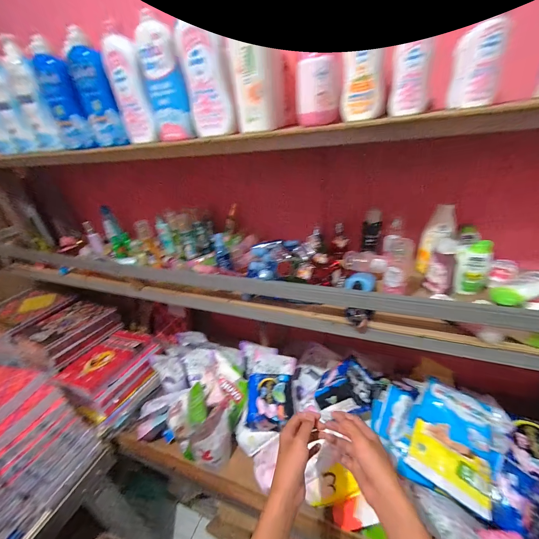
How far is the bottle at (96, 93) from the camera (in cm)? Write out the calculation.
Opposite edges: (71, 25), (112, 146)
True size: about 31.0 cm
Size in the image = sqrt((112 - 71)^2 + (146 - 25)^2) = 128 px
Focal length: about 260 px
Depth = focal length * true size / size in the image = 260 * 31.0 / 128 = 63.0 cm
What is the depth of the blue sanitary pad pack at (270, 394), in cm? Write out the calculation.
Opposite edges: (266, 348), (262, 430)
True size: about 23.6 cm
Size in the image = sqrt((266 - 262)^2 + (430 - 348)^2) = 82 px
Depth = focal length * true size / size in the image = 260 * 23.6 / 82 = 74.8 cm
